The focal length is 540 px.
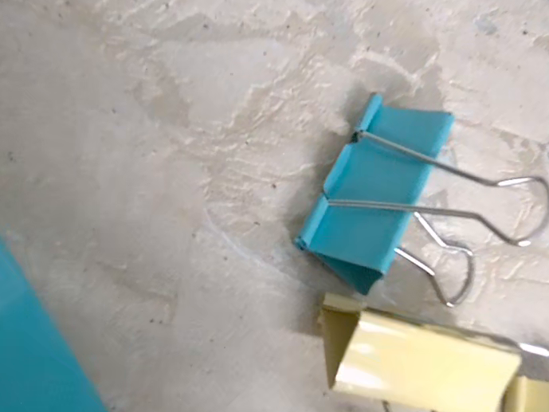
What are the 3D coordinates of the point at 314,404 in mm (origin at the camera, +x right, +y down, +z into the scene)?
(11, 49, 136)

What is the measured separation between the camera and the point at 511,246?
176 millimetres

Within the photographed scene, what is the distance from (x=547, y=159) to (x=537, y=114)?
1.6 cm

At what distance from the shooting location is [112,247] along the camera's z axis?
12.8 cm

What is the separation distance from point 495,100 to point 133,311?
13.9cm

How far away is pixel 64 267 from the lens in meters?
0.123

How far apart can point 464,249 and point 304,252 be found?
5.7 cm

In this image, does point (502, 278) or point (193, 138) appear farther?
point (502, 278)

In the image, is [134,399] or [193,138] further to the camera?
[193,138]

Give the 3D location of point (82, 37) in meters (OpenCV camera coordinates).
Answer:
(-0.046, -0.037, 0.138)

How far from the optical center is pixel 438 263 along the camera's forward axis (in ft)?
0.534

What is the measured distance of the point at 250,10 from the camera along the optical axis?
0.521 ft

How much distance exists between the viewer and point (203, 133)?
0.473ft

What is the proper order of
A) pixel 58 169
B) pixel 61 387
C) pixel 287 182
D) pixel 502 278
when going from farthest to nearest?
pixel 502 278 → pixel 287 182 → pixel 58 169 → pixel 61 387

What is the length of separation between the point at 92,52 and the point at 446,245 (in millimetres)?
110

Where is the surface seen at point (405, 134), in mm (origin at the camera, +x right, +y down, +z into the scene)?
(37, -18, 152)

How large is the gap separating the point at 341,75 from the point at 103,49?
0.218 feet

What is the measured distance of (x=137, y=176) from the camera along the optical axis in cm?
13.5

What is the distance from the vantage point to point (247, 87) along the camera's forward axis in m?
0.152

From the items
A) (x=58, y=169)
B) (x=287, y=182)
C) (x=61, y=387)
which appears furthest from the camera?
(x=287, y=182)

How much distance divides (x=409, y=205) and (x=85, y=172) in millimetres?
80

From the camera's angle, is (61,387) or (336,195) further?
(336,195)

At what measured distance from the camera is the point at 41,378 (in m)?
0.100
